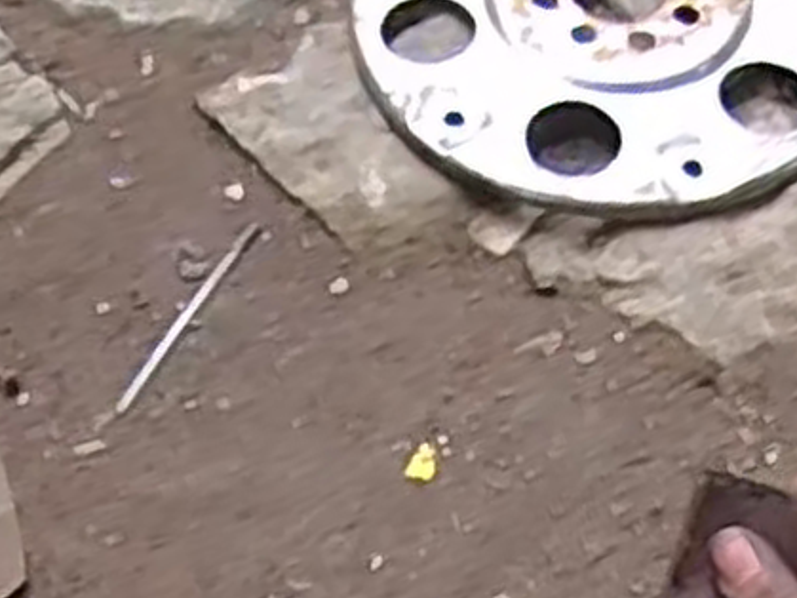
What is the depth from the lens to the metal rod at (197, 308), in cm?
66.1
